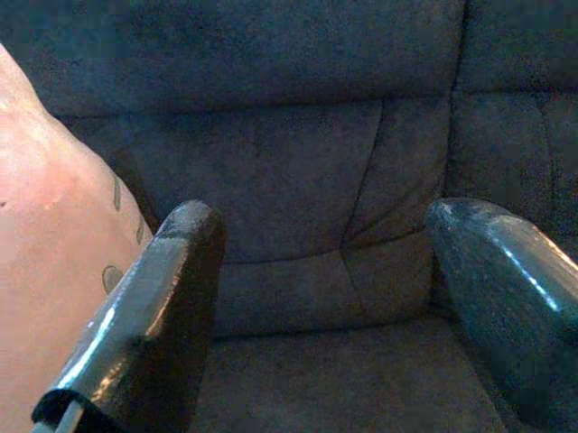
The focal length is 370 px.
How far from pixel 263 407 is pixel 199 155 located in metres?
0.308

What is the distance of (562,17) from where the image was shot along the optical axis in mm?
384

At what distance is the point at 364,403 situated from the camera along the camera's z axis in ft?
1.404

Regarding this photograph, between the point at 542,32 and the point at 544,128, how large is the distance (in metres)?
0.109

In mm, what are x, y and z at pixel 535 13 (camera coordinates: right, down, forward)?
(267, -215, 387)

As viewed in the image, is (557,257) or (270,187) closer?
(557,257)

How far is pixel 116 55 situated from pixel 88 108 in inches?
3.10

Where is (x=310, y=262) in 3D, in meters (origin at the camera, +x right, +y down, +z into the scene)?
(0.030, 0.065, 0.475)

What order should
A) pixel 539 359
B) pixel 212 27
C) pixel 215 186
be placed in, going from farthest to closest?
pixel 215 186, pixel 212 27, pixel 539 359

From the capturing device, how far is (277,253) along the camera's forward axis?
1.532 ft

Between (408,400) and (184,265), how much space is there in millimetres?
454

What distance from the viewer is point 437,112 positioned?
0.442m

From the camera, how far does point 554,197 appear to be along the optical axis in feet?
1.473

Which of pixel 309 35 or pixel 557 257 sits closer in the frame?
pixel 557 257

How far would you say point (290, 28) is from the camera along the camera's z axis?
1.232 ft

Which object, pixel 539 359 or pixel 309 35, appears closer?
pixel 539 359

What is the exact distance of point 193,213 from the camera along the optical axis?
8.7 cm

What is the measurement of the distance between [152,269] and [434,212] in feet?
0.235

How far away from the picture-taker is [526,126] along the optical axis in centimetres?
43.8

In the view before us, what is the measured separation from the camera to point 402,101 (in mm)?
436

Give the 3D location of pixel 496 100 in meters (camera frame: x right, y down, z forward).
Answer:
(0.254, -0.136, 0.435)

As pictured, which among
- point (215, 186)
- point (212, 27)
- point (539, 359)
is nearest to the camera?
point (539, 359)

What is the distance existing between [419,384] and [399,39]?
0.410 meters
